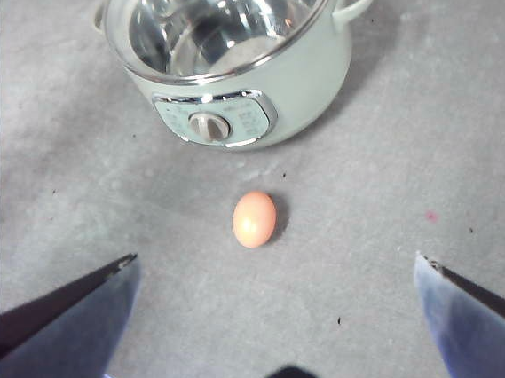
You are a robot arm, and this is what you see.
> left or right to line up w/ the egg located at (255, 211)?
left
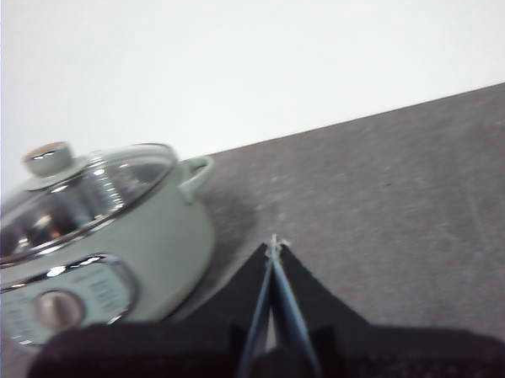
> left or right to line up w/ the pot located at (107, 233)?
left
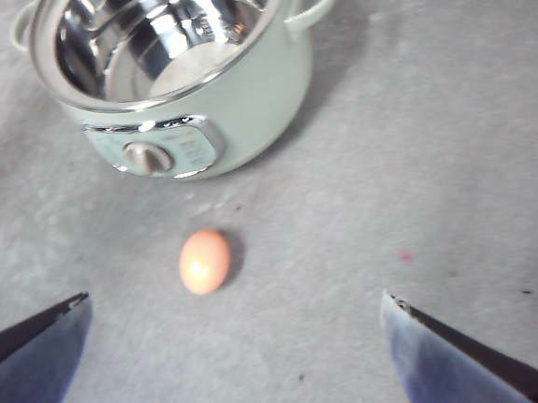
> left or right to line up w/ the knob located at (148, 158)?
left
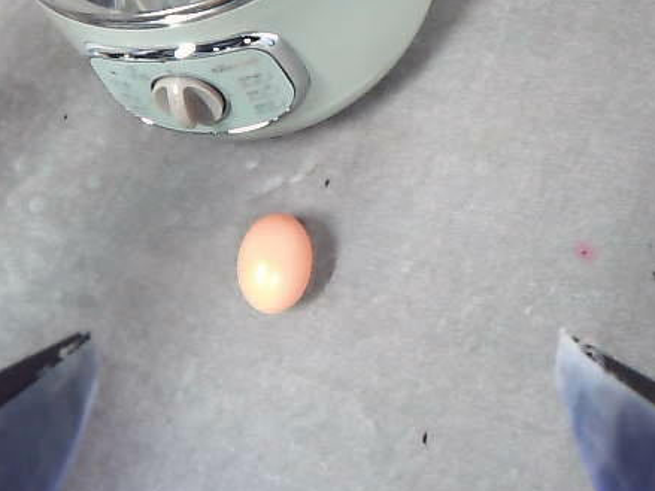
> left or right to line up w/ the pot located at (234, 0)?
left
